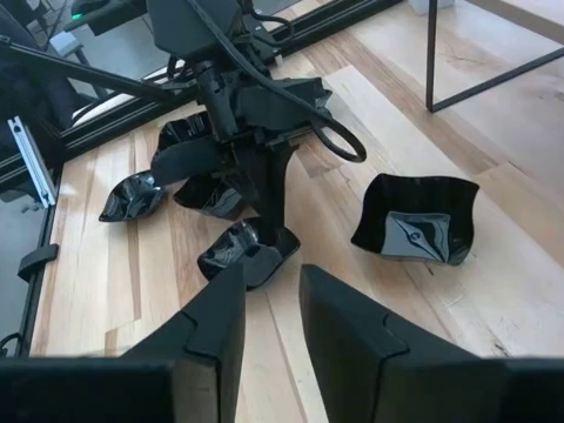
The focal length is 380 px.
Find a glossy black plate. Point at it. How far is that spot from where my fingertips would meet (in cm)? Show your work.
Where the fingertips would meet: at (272, 278), depth ≈ 10.9 cm
Glossy black plate: at (417, 215), depth ≈ 35.3 cm
Forward = object depth - fingertip depth = 35.3 - 10.9 = 24.4 cm
Right of the fingertips ≈ 15.9 cm
Down from the fingertips ≈ -1.6 cm
Distance = √(forward² + right² + down²) = √(24.4² + 15.9² + (-1.6)²) = 29.2 cm
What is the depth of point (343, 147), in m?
0.447
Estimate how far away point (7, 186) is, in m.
0.694
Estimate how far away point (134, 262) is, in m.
0.451
